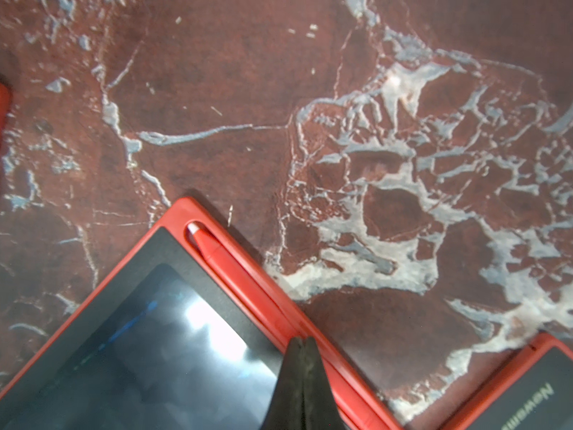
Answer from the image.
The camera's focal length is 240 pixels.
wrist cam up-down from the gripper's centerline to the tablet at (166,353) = down: 10mm
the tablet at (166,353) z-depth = 104mm
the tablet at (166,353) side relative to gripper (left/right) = left
